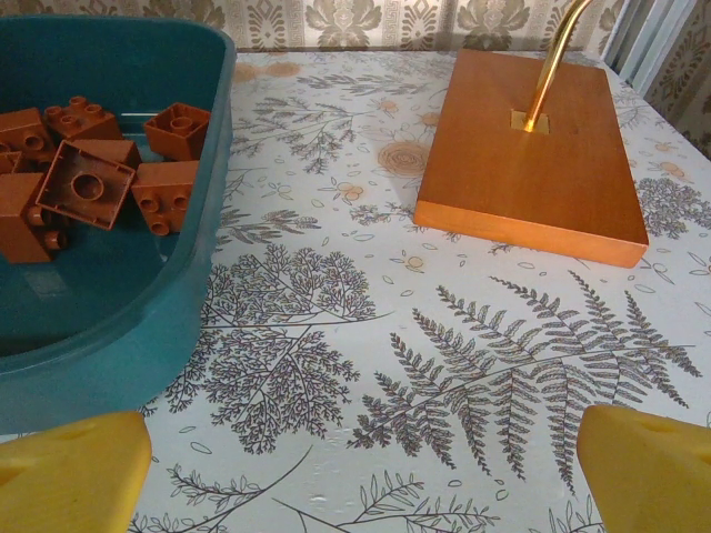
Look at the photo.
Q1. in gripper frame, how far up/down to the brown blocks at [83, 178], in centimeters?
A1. Move the gripper 2.4cm up.

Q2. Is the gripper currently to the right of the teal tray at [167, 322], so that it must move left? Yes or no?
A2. Yes.

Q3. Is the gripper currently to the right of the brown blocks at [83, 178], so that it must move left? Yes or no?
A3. Yes.

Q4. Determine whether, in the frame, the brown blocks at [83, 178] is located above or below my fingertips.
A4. In the frame, the brown blocks at [83, 178] is above the fingertips.

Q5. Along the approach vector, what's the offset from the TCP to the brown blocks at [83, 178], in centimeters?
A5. Close to 13.2cm.

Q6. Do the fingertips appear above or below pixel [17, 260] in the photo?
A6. In the photo, the fingertips are below pixel [17, 260].

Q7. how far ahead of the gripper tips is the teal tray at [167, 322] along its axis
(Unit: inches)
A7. Still 2.1in.

